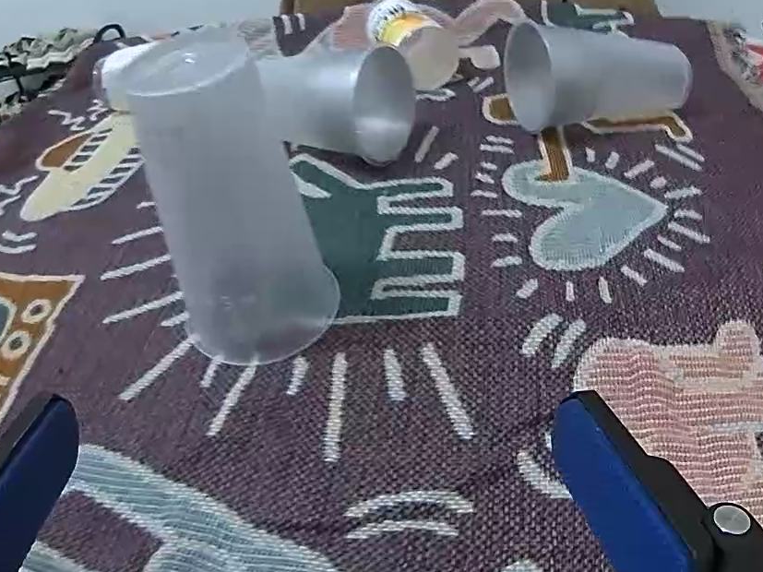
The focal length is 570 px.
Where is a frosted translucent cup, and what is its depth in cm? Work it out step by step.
Location: (259, 289)
Edge pixels: (161, 223), (291, 174)
Size in pixels = √((291 − 161)² + (223 − 174)²) = 139 px
True size ≈ 6.5 cm
Depth = focal length × true size ÷ size in pixels = 570 × 6.5 ÷ 139 = 26.7 cm
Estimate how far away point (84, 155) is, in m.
0.528
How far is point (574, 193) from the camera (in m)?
0.354
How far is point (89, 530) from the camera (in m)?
0.222
